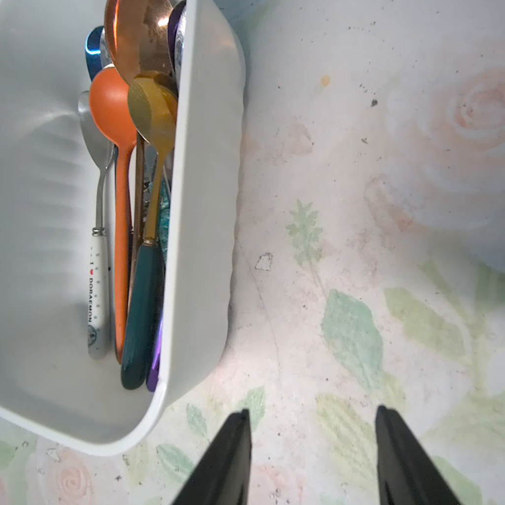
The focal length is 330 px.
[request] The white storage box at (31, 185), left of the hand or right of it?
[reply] Left
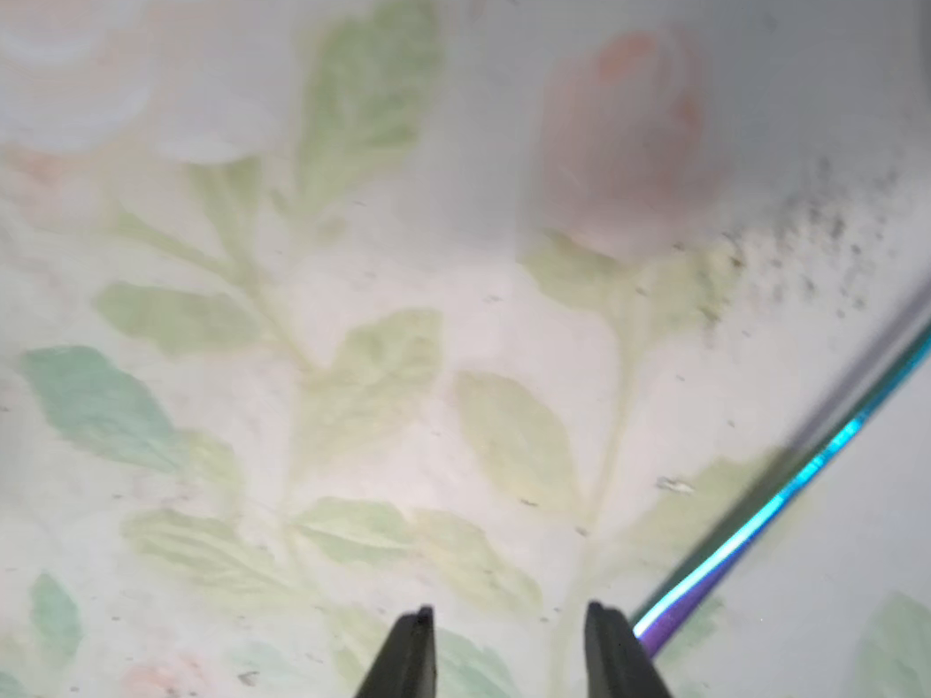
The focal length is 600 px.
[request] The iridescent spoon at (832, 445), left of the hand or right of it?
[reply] Right
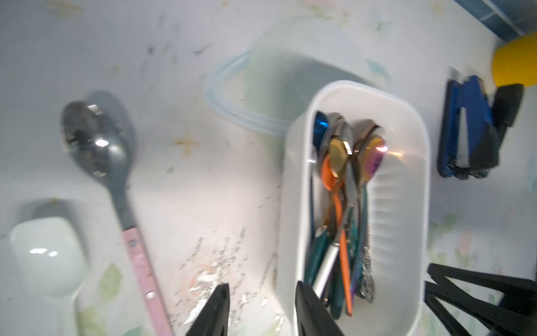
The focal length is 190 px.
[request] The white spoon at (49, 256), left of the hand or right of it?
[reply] Left
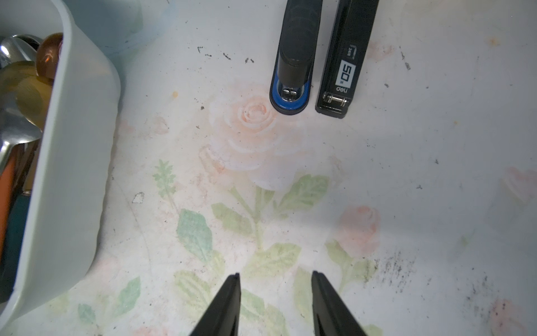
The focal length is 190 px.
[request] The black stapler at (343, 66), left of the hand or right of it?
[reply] Right
